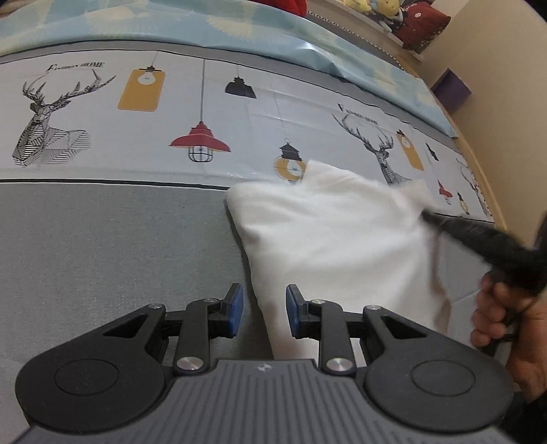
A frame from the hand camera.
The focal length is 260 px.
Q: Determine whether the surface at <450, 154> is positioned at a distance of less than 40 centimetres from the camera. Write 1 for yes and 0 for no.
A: 0
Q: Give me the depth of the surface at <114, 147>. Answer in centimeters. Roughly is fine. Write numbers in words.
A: Twenty-six centimetres.
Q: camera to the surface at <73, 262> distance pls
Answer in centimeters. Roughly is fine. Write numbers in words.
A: Twenty centimetres.
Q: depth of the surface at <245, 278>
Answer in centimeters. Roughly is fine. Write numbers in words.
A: Twenty-six centimetres.
